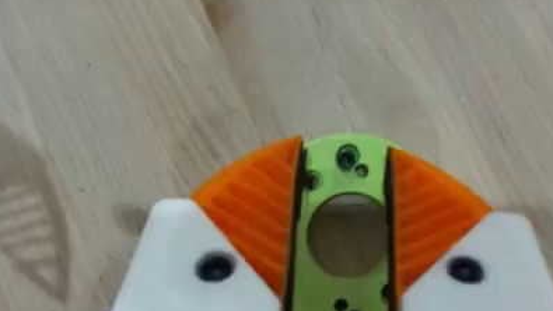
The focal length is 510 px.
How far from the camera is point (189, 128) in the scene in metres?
0.241

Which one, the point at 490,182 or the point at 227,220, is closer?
the point at 227,220

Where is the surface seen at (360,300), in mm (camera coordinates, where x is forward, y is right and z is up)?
(198, 33, -56)

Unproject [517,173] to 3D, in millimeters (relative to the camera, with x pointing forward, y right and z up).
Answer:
(231, 113, -8)

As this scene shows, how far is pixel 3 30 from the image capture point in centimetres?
25.2

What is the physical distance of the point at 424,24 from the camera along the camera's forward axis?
24.4 centimetres

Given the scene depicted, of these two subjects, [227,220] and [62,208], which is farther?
[62,208]

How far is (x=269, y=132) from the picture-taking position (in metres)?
0.239

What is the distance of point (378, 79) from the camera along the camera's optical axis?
241 millimetres

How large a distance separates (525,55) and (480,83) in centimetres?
2.8

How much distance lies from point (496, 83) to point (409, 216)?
11.1 cm

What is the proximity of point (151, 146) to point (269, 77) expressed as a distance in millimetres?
62

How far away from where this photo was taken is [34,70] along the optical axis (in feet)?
0.813

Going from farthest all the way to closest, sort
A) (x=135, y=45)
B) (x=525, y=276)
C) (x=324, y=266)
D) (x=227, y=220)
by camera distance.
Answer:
(x=135, y=45) → (x=324, y=266) → (x=227, y=220) → (x=525, y=276)

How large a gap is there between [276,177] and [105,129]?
0.104 metres

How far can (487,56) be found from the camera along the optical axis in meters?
0.240

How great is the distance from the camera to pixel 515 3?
244mm

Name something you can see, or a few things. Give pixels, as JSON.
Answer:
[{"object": "flat lime-green ring", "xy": [349, 234]}]
